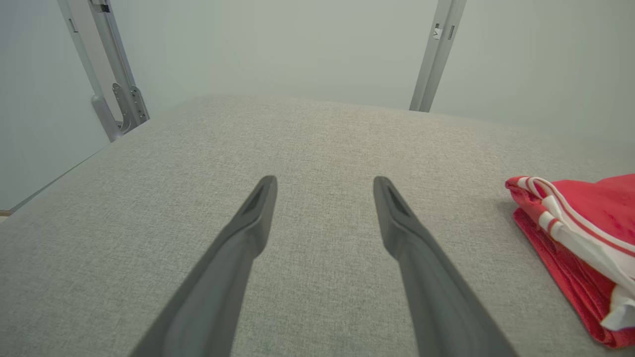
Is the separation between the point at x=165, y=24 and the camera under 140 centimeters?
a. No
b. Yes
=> b.
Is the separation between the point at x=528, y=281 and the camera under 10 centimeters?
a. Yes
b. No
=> b.
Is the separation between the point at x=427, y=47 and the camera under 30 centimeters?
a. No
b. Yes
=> a.
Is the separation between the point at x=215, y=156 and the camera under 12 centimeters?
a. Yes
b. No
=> b.
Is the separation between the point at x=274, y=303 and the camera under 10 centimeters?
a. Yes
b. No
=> b.
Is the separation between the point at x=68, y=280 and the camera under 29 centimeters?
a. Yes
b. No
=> a.
